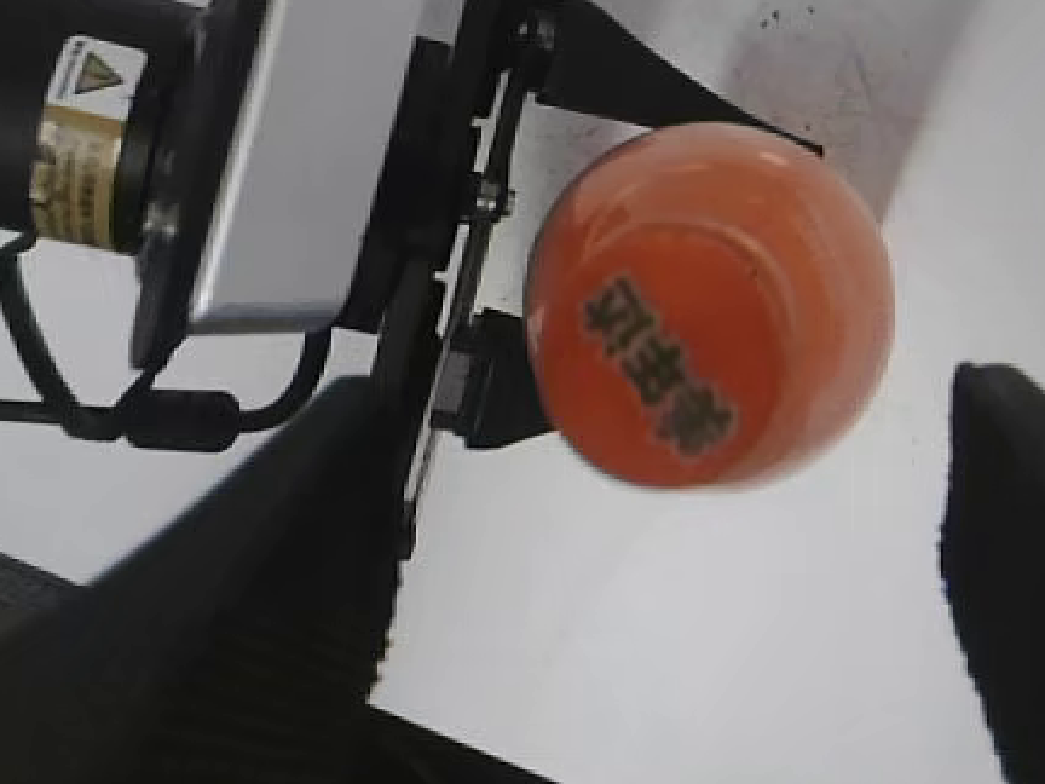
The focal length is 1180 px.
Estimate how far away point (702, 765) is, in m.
0.400
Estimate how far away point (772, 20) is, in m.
0.381
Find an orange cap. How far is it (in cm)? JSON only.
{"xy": [709, 296], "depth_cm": 14.1}
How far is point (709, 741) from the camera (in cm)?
39.9
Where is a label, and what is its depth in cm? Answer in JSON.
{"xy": [90, 93], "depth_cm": 24.3}
